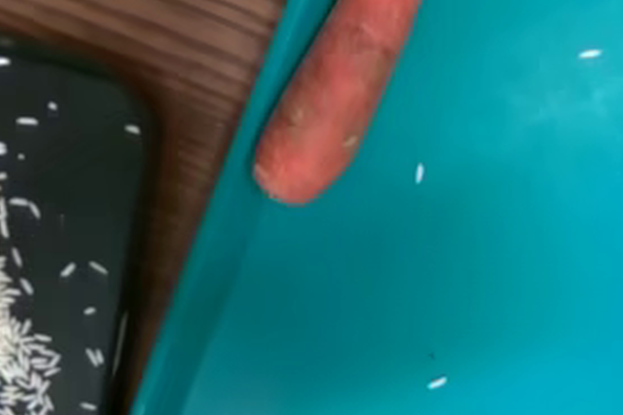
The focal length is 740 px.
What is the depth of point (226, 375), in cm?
27.0
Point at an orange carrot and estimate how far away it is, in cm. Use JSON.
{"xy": [319, 120], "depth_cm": 21.4}
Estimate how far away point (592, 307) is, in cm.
25.0
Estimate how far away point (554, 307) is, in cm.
25.1
